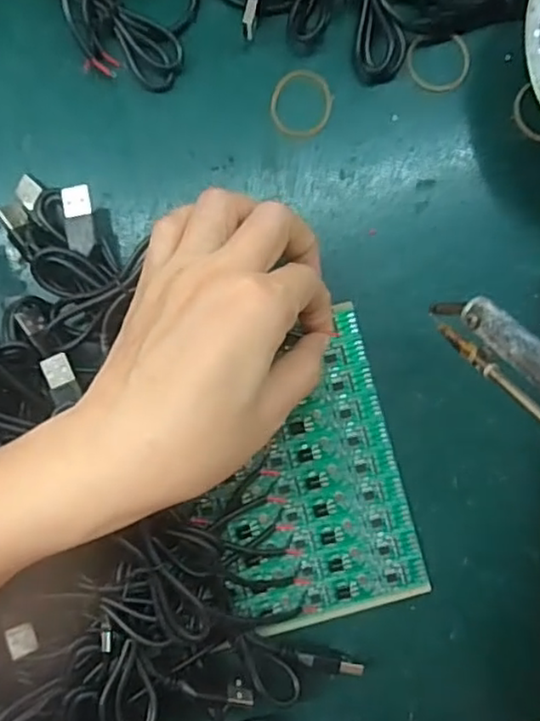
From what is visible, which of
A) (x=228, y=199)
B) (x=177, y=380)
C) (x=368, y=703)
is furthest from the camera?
(x=368, y=703)

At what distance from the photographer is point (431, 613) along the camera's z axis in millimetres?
306

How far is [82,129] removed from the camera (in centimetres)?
31.1

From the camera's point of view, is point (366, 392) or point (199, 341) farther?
point (366, 392)

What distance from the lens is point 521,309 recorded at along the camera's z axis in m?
0.310

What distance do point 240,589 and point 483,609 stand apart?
0.384 feet

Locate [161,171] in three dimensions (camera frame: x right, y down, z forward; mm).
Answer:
(-52, -90, 312)

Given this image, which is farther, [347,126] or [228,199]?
[347,126]

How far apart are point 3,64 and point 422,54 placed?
19.9 cm

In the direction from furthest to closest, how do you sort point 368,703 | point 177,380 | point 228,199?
point 368,703 → point 228,199 → point 177,380

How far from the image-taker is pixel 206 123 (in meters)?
0.314

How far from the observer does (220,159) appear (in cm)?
31.3

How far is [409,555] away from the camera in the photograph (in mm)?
305

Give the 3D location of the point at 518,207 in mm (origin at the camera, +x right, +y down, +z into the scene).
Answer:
(119, -73, 313)

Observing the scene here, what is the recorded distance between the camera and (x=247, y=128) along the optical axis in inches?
12.37

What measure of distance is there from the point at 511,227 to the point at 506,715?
23.4cm

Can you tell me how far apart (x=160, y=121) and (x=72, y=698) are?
0.848ft

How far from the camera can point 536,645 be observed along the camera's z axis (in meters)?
0.306

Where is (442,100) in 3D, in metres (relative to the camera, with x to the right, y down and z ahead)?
(0.083, -0.124, 0.313)

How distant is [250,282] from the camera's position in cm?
23.1

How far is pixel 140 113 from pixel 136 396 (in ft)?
0.518

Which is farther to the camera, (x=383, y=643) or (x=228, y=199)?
(x=383, y=643)
